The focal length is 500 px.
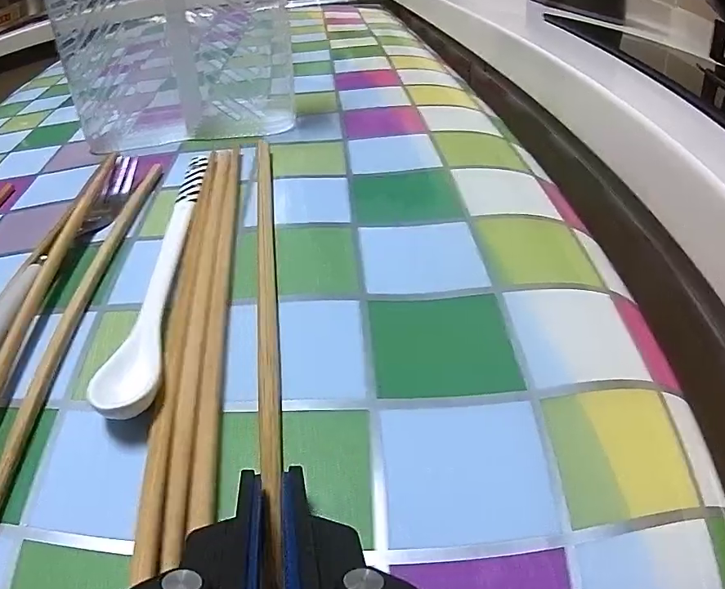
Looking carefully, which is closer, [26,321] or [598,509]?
[598,509]

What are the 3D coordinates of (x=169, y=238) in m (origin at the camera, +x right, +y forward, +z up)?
(-0.083, 0.207, 0.026)

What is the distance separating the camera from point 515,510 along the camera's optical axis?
0.123 m

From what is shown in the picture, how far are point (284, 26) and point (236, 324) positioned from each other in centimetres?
19.6

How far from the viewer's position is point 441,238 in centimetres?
21.4

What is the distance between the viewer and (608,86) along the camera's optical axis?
0.257 metres

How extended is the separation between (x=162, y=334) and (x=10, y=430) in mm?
64

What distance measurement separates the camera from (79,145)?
31.4 cm

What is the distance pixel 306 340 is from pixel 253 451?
0.046 meters

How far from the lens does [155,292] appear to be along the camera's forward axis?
0.178 m

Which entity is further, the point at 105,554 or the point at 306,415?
the point at 306,415

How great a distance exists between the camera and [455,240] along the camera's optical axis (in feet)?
0.697

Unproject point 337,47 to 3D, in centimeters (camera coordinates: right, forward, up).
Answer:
(-1.5, 47.5, 25.6)

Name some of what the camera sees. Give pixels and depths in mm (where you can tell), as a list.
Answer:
- white spoon (144,320): 166 mm
- clear plastic container (176,26)

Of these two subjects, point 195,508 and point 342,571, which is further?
point 195,508

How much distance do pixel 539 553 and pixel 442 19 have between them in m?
0.554

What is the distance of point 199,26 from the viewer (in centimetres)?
25.8

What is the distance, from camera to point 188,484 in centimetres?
12.3
